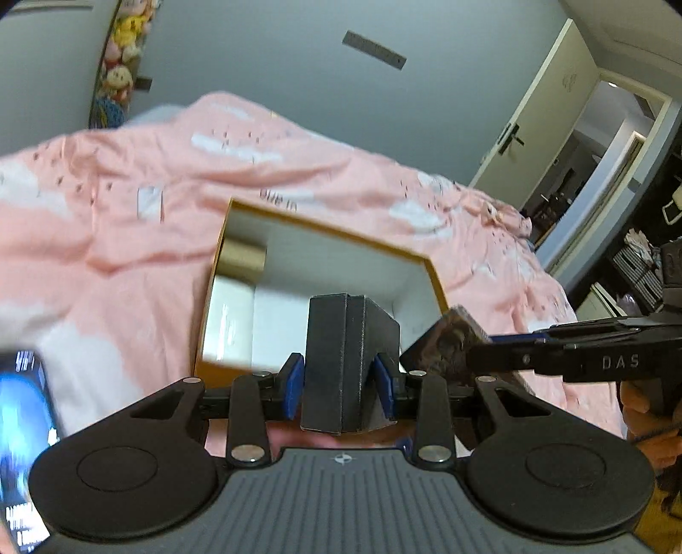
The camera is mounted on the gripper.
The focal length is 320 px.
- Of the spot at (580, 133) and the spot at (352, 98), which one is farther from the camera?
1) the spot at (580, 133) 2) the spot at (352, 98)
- 1)
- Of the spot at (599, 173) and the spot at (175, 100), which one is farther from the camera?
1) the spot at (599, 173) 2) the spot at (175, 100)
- 1)
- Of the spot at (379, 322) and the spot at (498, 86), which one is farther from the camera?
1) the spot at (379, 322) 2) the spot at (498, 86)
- 2)
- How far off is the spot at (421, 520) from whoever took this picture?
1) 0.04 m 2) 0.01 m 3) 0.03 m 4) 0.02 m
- 1)
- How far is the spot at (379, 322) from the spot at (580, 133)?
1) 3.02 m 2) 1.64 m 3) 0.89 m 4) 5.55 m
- 4)
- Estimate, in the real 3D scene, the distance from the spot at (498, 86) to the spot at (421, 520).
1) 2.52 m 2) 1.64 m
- 1)
